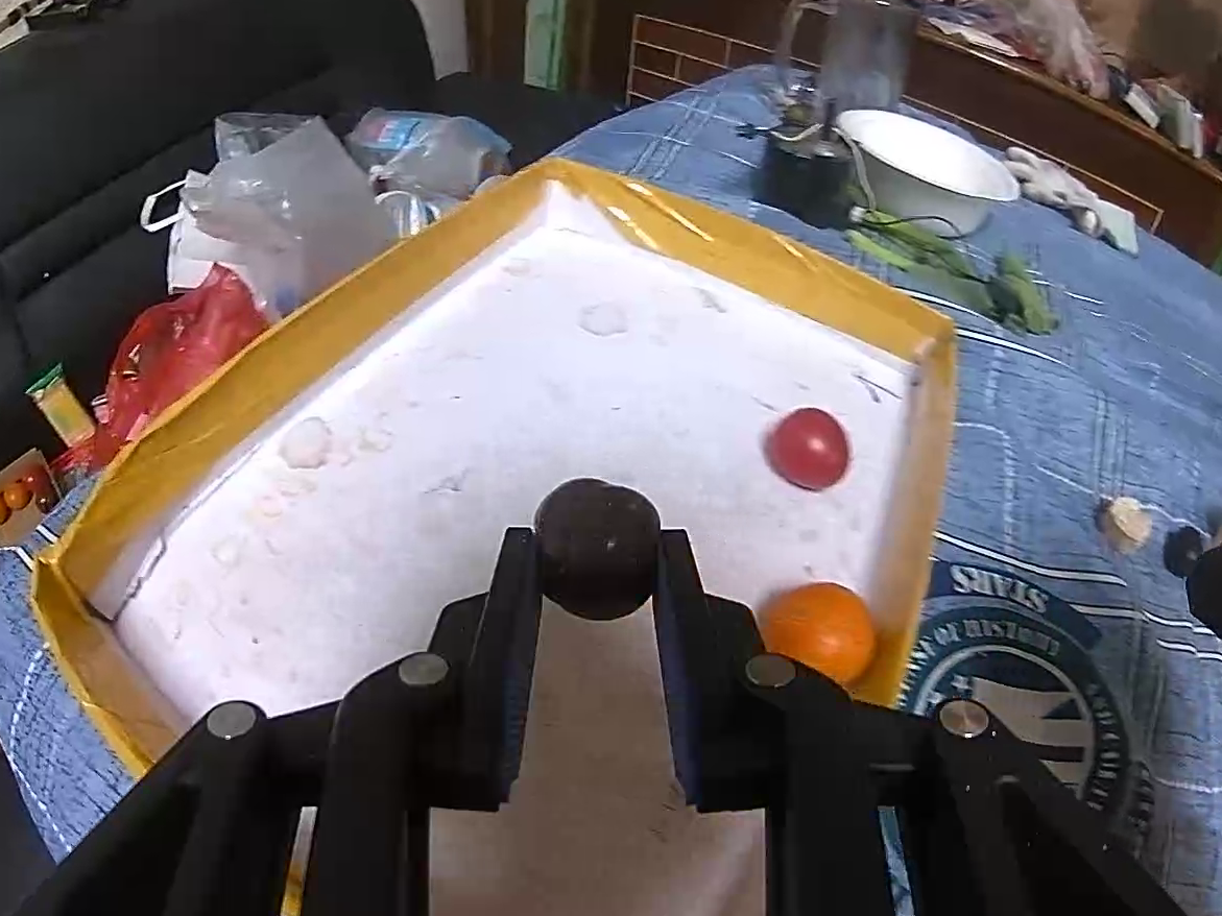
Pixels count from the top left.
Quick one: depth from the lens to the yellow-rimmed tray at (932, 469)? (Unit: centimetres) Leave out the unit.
21.6
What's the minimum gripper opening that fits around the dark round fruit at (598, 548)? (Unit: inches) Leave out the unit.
0.9
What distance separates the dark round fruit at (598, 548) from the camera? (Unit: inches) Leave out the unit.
4.4
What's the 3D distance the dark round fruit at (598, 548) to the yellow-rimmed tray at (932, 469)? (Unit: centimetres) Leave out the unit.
16.2
